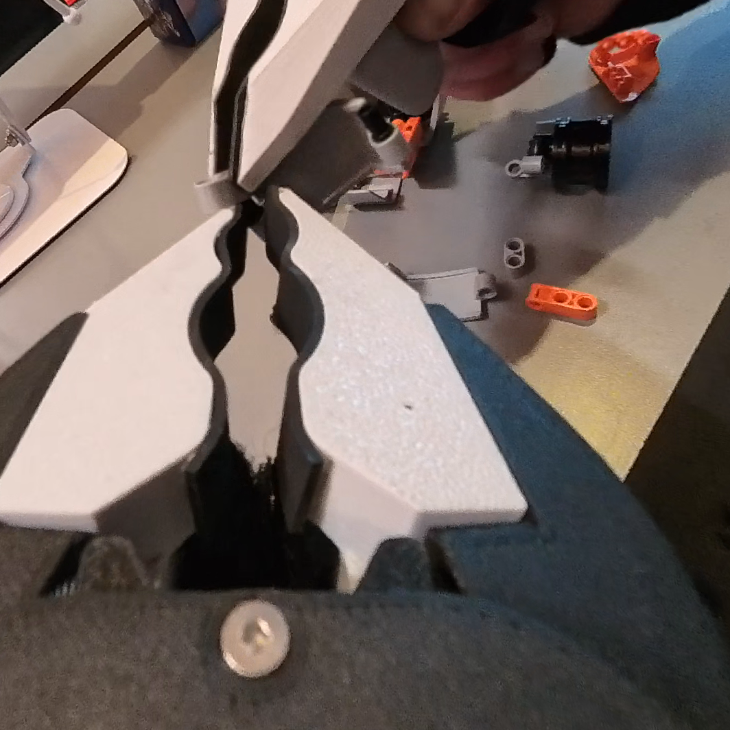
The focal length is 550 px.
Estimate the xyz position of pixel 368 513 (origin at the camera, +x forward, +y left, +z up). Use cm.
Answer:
(7.1, 0.1, -1.7)

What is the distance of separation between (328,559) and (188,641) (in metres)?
0.161

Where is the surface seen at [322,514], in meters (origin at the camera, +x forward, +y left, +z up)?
(0.077, 0.007, -0.019)

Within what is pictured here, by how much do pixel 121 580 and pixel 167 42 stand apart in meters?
0.507

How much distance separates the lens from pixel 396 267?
25.4cm

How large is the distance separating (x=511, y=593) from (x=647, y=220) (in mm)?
215

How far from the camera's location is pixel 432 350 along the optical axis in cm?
9.0

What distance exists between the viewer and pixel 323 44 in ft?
0.392

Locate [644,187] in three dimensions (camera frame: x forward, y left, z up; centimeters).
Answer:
(24.6, -11.3, 7.6)

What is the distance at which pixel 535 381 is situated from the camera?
0.728 ft

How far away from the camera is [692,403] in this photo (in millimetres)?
194

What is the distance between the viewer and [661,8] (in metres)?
0.199

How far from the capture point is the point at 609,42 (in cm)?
27.0

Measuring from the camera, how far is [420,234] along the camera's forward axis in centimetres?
26.4

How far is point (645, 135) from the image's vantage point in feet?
0.843
